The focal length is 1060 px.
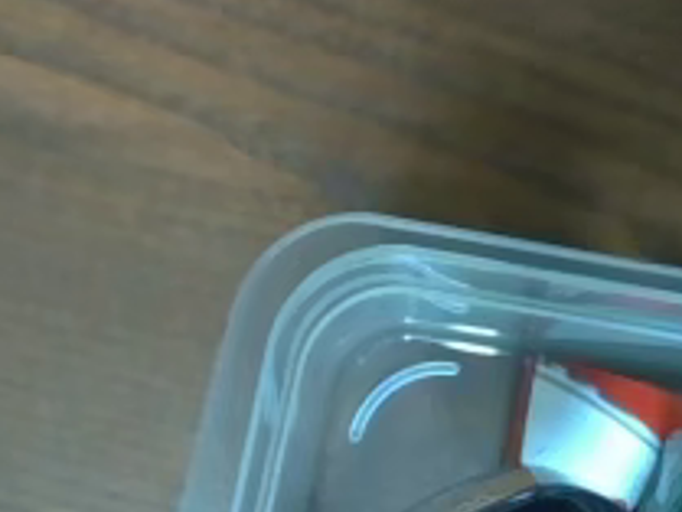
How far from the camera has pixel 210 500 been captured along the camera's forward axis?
161mm

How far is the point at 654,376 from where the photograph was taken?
0.761 feet

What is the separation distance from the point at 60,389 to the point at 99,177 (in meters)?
0.053

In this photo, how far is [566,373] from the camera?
22.1 cm

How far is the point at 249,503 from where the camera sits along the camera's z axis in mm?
161

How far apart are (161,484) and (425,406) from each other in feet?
0.215

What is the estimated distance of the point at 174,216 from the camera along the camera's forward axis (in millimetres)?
268

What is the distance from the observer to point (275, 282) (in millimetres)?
166

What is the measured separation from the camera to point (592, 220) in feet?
0.864

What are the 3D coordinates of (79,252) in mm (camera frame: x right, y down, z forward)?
(-63, -1, 267)

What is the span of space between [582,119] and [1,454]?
0.539 feet

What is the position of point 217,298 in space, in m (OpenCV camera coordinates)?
(-0.030, 0.010, 0.264)

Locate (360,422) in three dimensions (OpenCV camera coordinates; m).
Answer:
(0.005, 0.040, 0.258)

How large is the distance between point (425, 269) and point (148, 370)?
4.65 inches

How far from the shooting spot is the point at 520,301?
0.604 feet

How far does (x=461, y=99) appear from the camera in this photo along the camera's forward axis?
269mm

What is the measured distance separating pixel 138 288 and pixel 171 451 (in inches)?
1.59

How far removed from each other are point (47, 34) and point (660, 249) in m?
0.165
